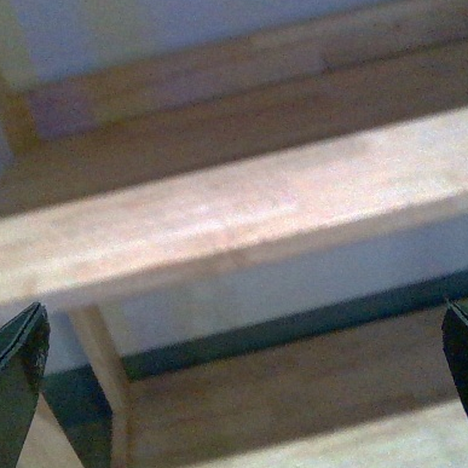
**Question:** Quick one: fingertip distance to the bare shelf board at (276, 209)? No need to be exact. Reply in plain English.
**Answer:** Distance from the fingertips to the bare shelf board at (276, 209): 21cm.

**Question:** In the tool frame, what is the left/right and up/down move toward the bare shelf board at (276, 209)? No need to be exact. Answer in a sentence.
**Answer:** It's 4cm to the right and 8cm down in the gripper's frame.

